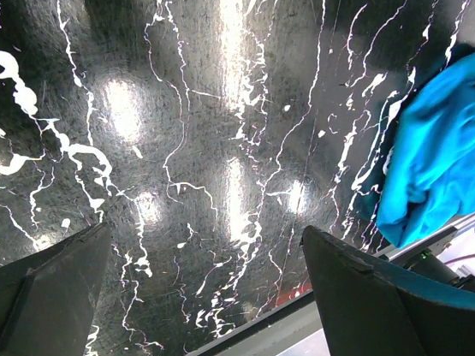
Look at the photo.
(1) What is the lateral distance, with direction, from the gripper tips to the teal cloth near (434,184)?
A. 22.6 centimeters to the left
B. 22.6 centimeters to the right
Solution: B
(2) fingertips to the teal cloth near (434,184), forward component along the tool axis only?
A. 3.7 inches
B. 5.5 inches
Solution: B
